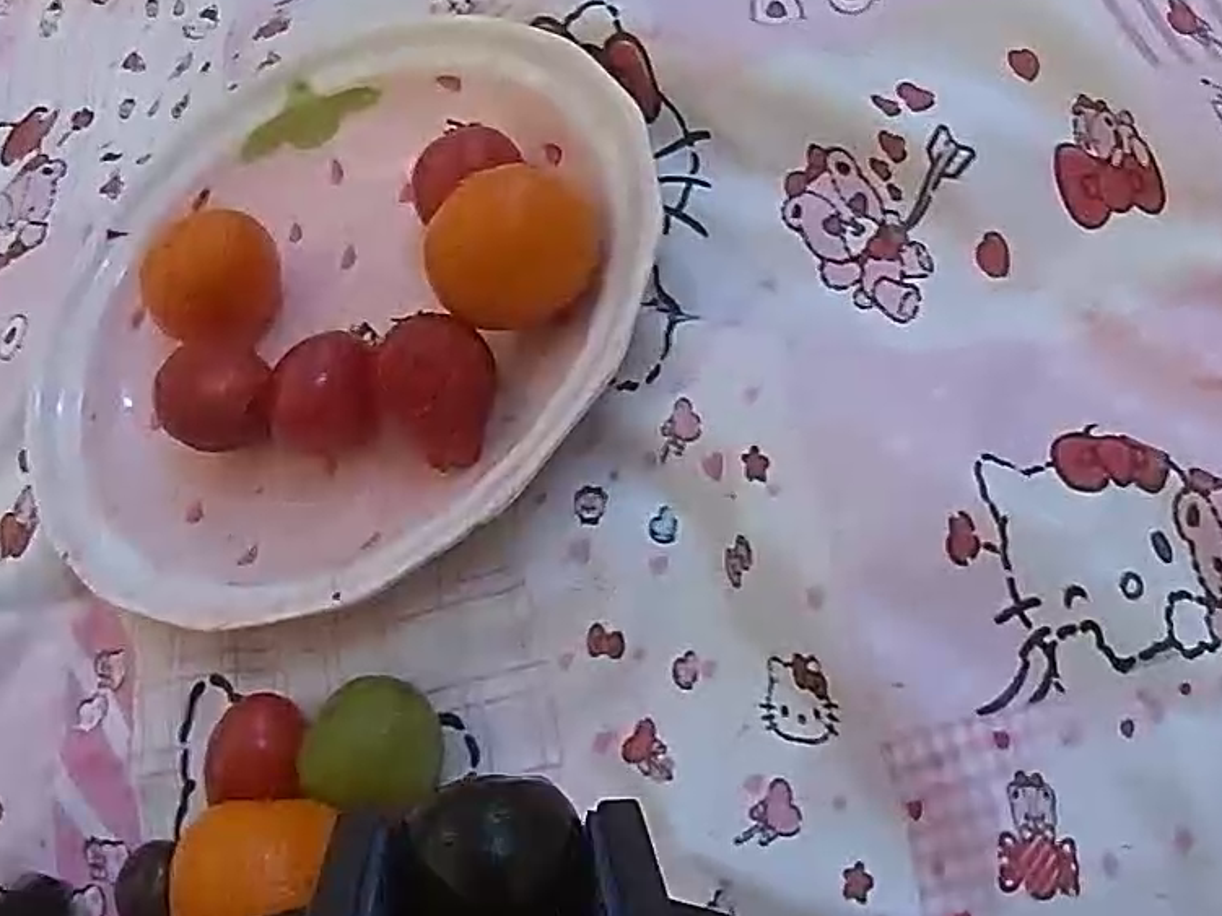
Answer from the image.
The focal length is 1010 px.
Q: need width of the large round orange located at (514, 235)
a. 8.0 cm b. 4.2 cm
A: b
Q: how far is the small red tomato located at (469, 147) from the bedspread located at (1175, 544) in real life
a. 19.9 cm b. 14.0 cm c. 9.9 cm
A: a
